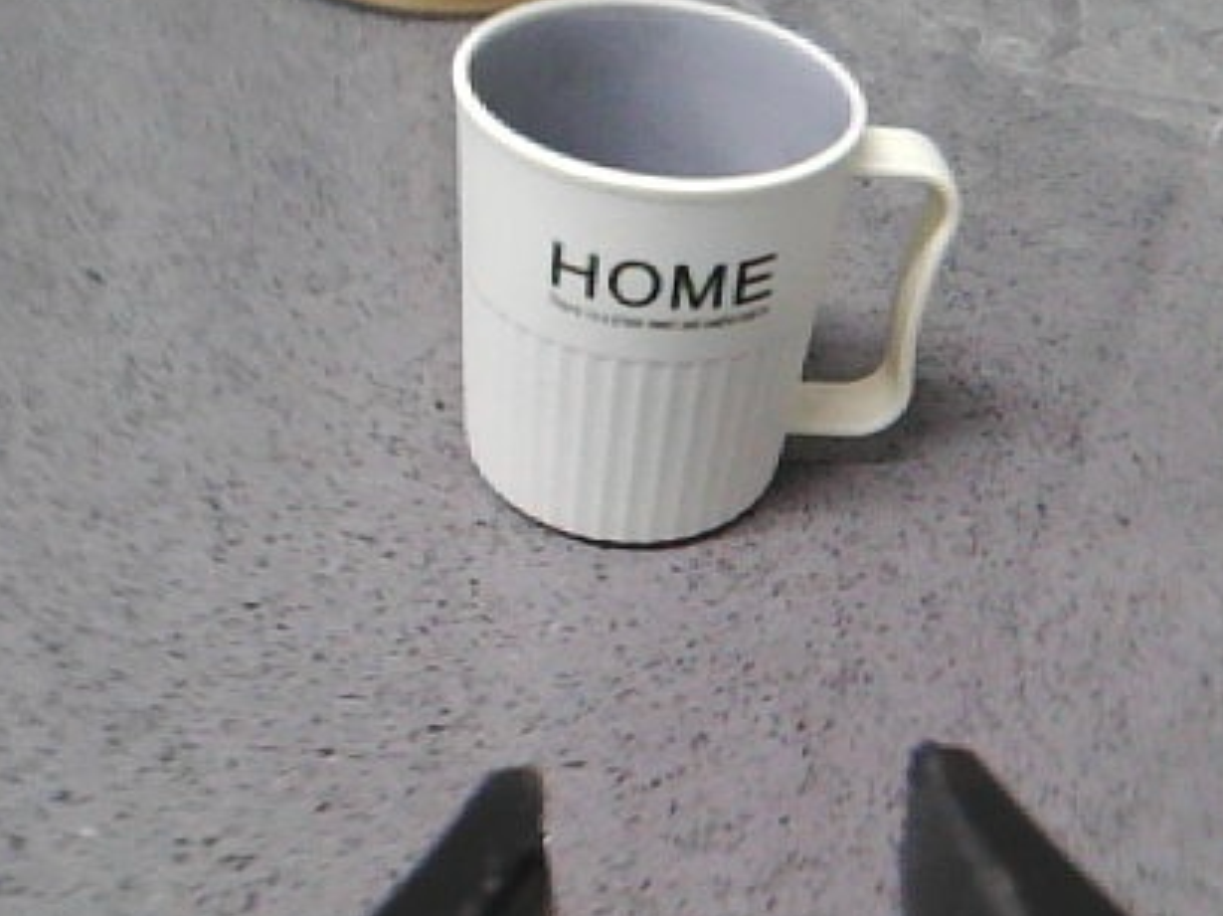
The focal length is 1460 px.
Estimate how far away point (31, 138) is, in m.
0.420
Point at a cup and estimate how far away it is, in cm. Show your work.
Position in the image: (660, 147)
Edges: (701, 3), (717, 525)
Apparent size = √((717 - 701)² + (525 - 3)²) = 522 px
True size ≈ 11.5 cm
Distance from the camera = focal length · true size / apparent size = 1460 · 11.5 / 522 = 32.2 cm
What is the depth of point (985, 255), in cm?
44.4
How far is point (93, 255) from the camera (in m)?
0.383
